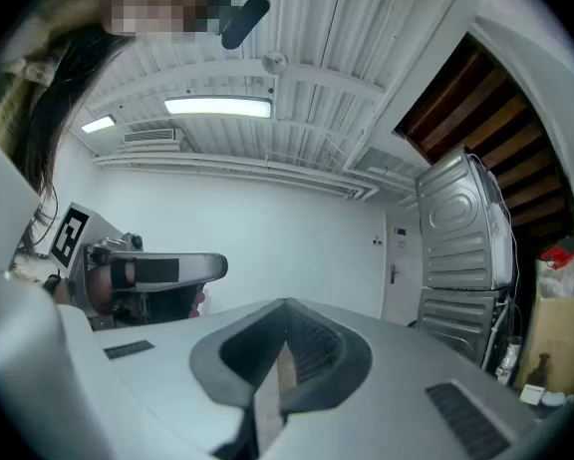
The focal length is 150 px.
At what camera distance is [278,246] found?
7.150 feet

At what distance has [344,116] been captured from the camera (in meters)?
1.387

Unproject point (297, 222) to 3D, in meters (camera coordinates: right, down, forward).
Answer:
(0.159, -0.121, 2.292)

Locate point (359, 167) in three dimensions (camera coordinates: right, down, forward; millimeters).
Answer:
(1053, -913, 1969)

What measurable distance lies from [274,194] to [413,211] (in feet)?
9.081

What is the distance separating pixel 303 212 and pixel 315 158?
0.863m

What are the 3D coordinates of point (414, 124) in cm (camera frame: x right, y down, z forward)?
(128.8, -106.4, 105.1)

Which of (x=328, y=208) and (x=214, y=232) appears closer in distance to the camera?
(x=214, y=232)

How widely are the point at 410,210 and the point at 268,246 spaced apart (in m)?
2.843

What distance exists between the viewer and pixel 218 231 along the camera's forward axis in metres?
2.163

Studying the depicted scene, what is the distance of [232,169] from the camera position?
2.338 m

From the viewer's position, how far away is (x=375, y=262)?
222.4 cm

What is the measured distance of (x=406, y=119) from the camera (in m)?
1.135

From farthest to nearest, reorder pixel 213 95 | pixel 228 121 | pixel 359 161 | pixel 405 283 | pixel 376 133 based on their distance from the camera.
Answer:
pixel 405 283 > pixel 359 161 > pixel 228 121 > pixel 376 133 > pixel 213 95

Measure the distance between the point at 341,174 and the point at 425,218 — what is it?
1488mm

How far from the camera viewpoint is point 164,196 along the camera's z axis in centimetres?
222.9

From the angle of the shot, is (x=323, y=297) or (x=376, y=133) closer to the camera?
(x=376, y=133)

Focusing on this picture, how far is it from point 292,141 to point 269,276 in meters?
1.920

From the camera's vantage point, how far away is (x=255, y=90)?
1215 mm

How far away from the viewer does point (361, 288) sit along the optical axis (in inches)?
83.15

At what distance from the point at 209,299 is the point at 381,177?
9.891ft

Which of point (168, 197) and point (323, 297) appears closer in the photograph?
point (323, 297)

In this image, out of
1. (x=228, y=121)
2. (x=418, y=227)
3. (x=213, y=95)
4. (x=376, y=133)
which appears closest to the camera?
(x=213, y=95)
